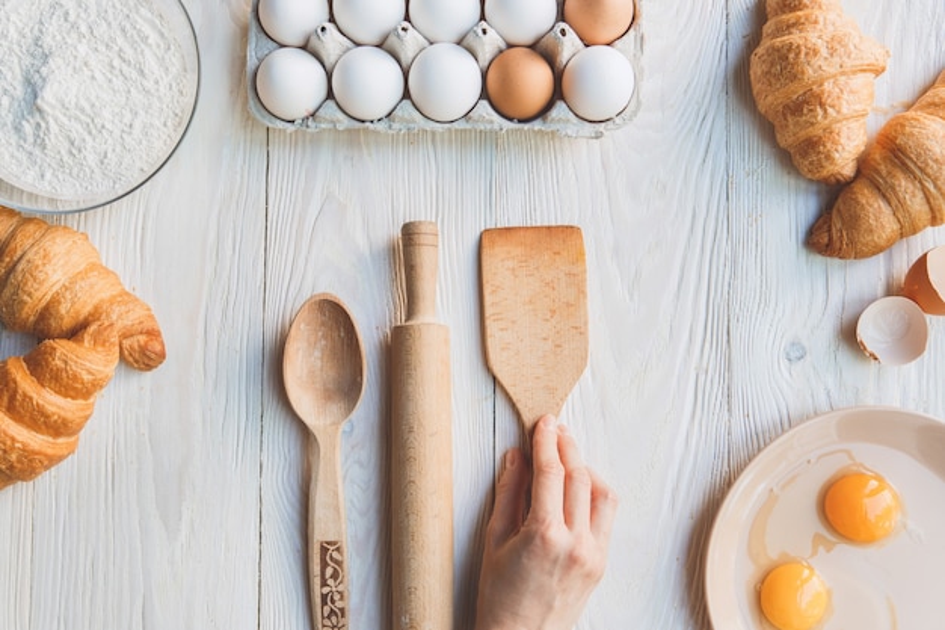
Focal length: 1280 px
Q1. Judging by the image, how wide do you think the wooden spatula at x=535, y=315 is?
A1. 6.3 centimeters

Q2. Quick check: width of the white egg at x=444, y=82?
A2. 4.5 centimeters

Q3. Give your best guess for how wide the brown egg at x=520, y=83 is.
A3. 4.2 centimeters

